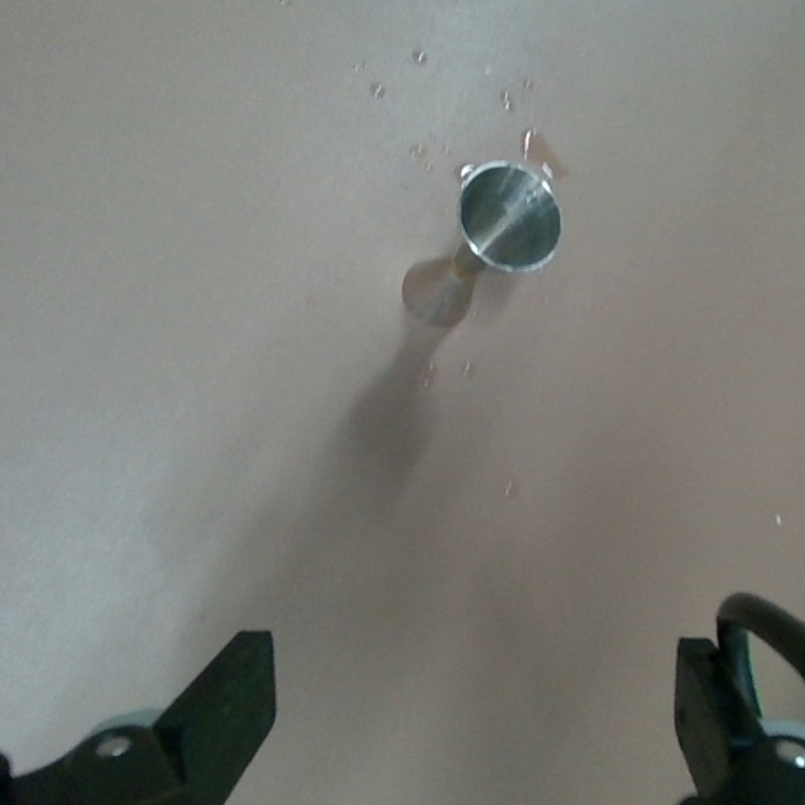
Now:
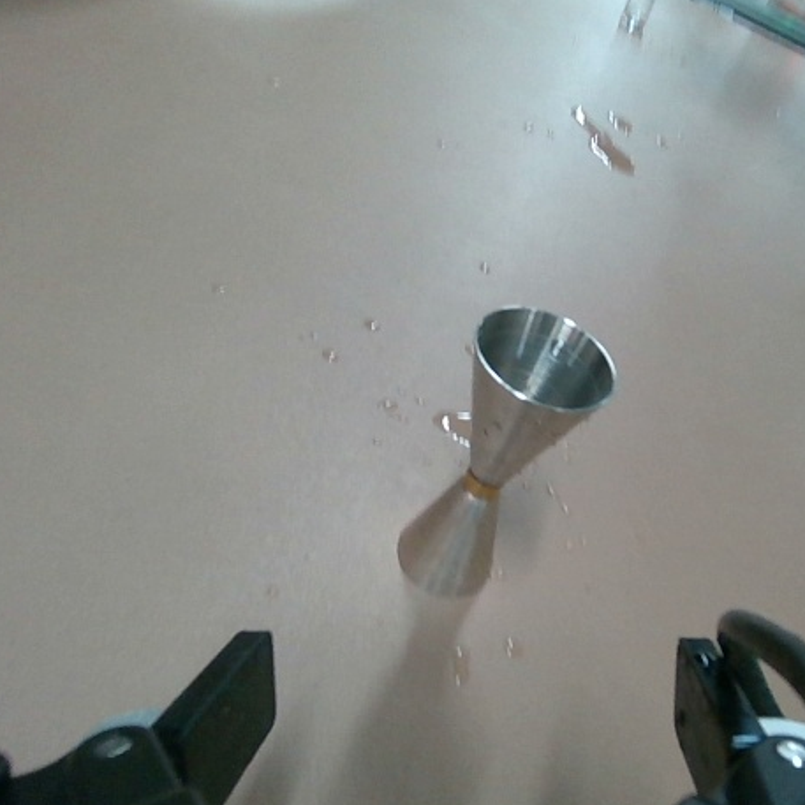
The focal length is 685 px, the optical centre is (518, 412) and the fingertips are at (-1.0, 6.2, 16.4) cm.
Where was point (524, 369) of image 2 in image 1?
[500, 207]
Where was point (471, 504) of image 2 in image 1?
[453, 280]
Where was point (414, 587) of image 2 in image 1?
[409, 314]
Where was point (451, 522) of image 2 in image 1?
[439, 285]
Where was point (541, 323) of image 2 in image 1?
[519, 176]
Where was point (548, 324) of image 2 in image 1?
[525, 179]
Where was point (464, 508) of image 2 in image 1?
[448, 280]
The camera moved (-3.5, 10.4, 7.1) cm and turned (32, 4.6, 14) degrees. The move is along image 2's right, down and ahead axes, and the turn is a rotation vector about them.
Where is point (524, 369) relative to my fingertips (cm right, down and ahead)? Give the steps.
Same point in image 1: (500, 207)
Lens distortion: small
Without the rotation = (500, 207) rotated by (-32, -4.6, -14) degrees = (443, 614)
Parallax in y = 614 - 369 = 245 px
Pixels from centre = 614 - 412 = 202 px
Depth = (focal length × move down - pixels from centre × move ahead) / parallax = (685 × 10.4 - 202 × 7.1) / 245 = (7124 - 1434.2) / 245 = 5689.8 / 245 = 23.2 cm
Right of the camera = (x - centre x) × depth / focal length = (524 - 518) × 23.2 / 685 = 0.2 cm
Down from the camera = (y - centre y) × depth / focal length = (369 - 412) × 23.2 / 685 = -1.5 cm
Offset = (right, down, depth) - fingertips = (0.2, -1.5, 23.2) - (-1.0, 6.2, 16.4) = (1.2, -7.7, 6.8) cm
Between the fingers? no
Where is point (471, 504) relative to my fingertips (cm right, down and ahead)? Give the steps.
Same point in image 1: (453, 280)
Lens distortion: small
Without the rotation = (453, 280) rotated by (-32, -4.6, -14) degrees = (408, 703)
Parallax in y = 703 - 504 = 199 px
Pixels from centre = 703 - 412 = 291 px
Depth = (focal length × move down - pixels from centre × move ahead) / parallax = (685 × 10.4 - 291 × 7.1) / 199 = (7124 - 2066.1) / 199 = 5057.9 / 199 = 25.4 cm
Right of the camera = (x - centre x) × depth / focal length = (471 - 518) × 25.4 / 685 = -1.7 cm
Down from the camera = (y - centre y) × depth / focal length = (504 - 412) × 25.4 / 685 = 3.4 cm
Offset = (right, down, depth) - fingertips = (-1.7, 3.4, 25.4) - (-1.0, 6.2, 16.4) = (-0.7, -2.8, 9.0) cm
Between the fingers? no
